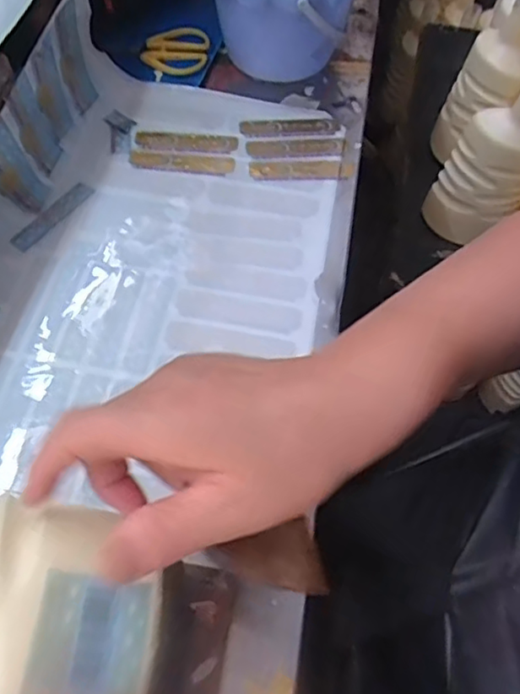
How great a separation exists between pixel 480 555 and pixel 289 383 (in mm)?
107

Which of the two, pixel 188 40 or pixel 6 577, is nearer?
pixel 6 577

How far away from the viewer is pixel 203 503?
0.785ft

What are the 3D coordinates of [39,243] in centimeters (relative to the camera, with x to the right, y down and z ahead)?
(-18.0, -8.4, 48.3)

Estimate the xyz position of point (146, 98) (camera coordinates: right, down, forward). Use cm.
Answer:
(-11.0, -24.0, 56.7)

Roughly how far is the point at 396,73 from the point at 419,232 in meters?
0.592

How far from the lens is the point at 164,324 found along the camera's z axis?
17.82 inches

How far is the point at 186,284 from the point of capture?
466 millimetres

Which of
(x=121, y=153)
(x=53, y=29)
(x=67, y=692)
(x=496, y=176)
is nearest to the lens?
(x=67, y=692)

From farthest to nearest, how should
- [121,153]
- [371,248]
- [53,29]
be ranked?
[371,248], [121,153], [53,29]

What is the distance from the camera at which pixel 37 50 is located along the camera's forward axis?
0.438 metres

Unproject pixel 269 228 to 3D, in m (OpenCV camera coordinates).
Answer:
(0.008, -0.099, 0.502)

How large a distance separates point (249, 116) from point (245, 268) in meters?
0.179

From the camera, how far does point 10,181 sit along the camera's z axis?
1.539 feet

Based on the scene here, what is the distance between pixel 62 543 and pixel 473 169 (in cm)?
67.0

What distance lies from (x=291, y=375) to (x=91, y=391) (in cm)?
20.3

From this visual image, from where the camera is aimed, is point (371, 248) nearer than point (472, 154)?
No

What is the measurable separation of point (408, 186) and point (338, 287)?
590 millimetres

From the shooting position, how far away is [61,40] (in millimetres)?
477

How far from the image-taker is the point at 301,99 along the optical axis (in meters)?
0.579

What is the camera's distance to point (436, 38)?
1135mm

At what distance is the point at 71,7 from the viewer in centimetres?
46.8

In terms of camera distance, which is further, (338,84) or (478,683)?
(338,84)
